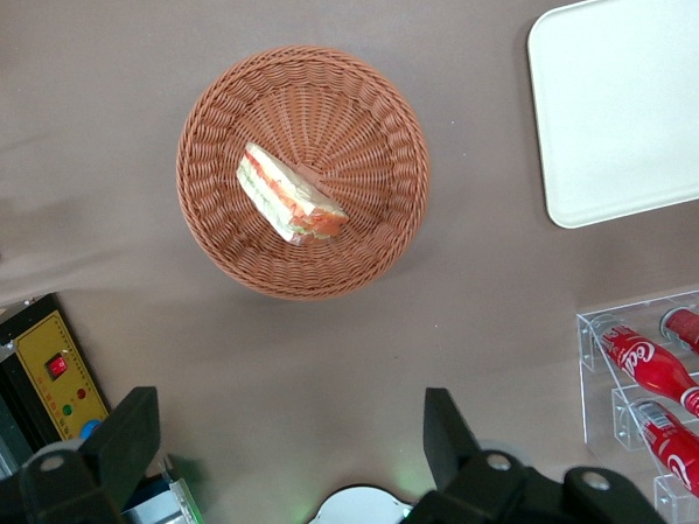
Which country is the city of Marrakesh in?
Marrakesh is in Morocco.
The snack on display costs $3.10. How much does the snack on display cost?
The snack costs $3.10.
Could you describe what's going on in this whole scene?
A camera looks down on a grey surface where a sandwich sits in a woven basket. A white tray is at the upper right, with red drinks in a clear rack below it. A device with a yellow panel is at the lower left, and black gripper parts show along the bottom edge.
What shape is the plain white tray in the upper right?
It looks like a rectangle with rounded corners.
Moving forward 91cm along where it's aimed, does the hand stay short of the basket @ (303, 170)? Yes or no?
no
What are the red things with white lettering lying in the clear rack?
Coca-Cola bottles
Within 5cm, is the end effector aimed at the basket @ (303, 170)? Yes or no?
no
